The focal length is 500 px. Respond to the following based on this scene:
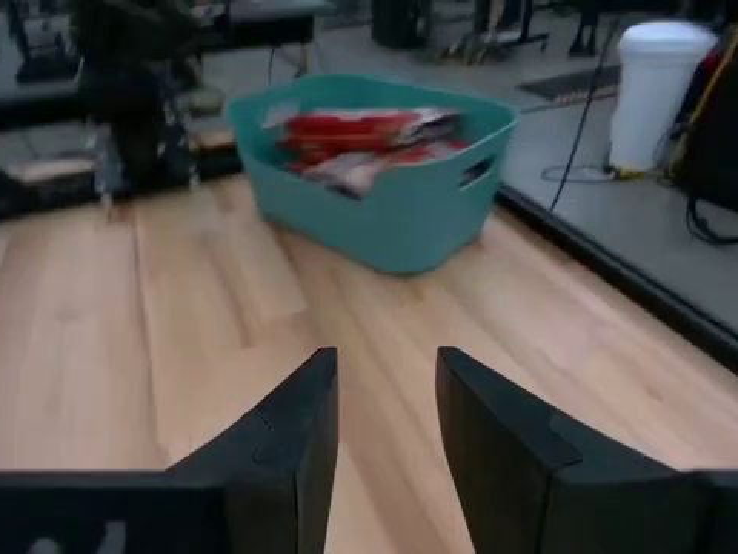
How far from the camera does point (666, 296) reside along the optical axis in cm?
42.3

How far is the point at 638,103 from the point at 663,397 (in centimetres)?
239.0

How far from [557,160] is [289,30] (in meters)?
2.039

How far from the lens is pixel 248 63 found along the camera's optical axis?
103.8 centimetres

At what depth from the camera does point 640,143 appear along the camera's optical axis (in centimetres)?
242.2

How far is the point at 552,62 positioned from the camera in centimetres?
409.8

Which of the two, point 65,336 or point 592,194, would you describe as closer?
point 65,336

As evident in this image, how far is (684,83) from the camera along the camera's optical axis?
7.376 feet

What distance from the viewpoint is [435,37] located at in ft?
14.942

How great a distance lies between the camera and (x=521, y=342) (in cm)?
40.1

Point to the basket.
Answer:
[372, 176]

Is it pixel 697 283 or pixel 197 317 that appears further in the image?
pixel 697 283

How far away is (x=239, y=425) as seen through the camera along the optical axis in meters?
0.068

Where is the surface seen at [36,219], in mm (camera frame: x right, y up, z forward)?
(-396, 69, 575)

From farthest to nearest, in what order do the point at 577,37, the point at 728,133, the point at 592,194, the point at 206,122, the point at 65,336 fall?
the point at 577,37
the point at 592,194
the point at 728,133
the point at 206,122
the point at 65,336

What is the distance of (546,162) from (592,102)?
1.053 m

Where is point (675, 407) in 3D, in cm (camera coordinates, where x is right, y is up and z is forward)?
(20.9, -8.9, 34.9)

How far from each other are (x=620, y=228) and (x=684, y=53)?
812 millimetres
